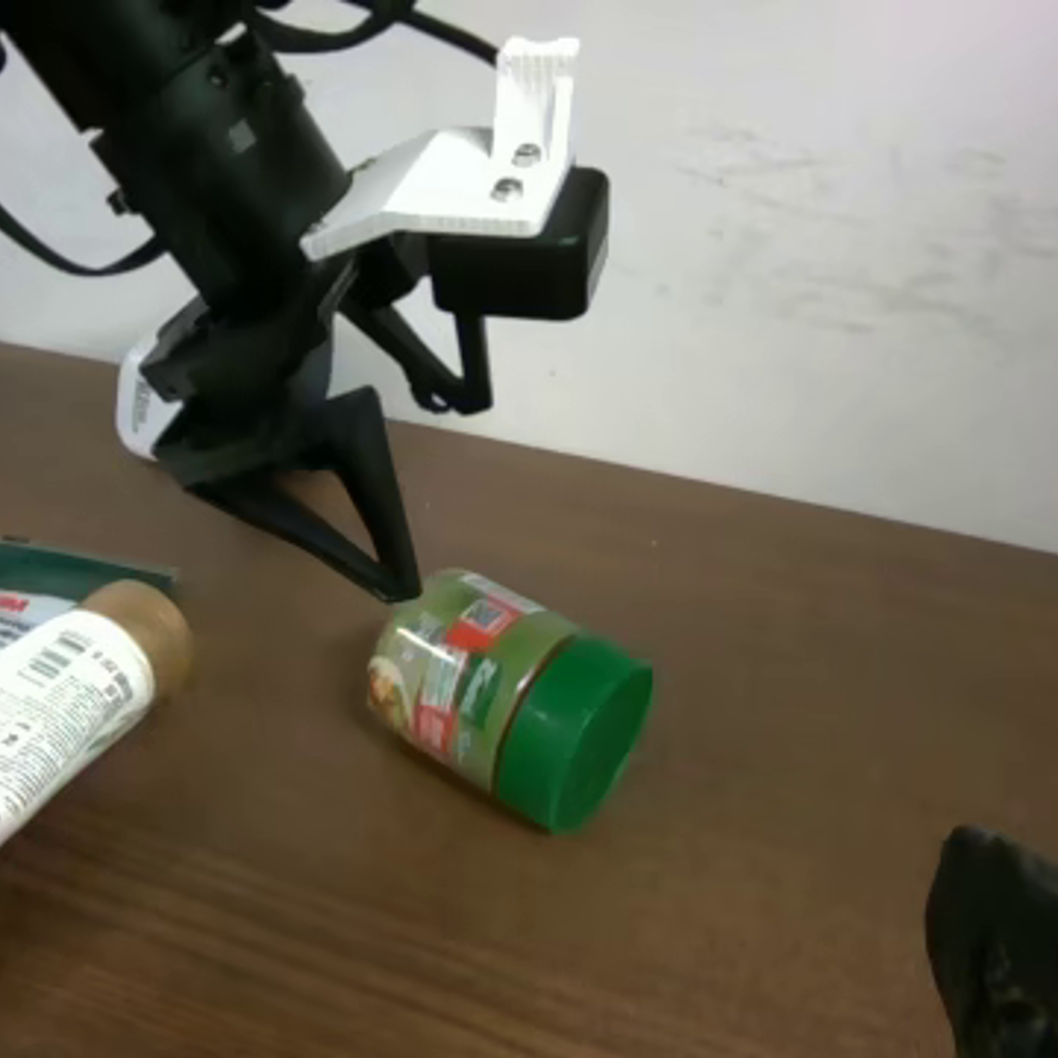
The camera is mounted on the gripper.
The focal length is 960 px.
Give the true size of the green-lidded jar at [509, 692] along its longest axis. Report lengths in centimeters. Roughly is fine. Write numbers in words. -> Ten centimetres.
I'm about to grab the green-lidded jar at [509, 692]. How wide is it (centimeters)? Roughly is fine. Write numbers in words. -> Six centimetres.
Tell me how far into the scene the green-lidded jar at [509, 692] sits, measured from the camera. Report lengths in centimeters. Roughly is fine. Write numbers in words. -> Thirty-one centimetres.
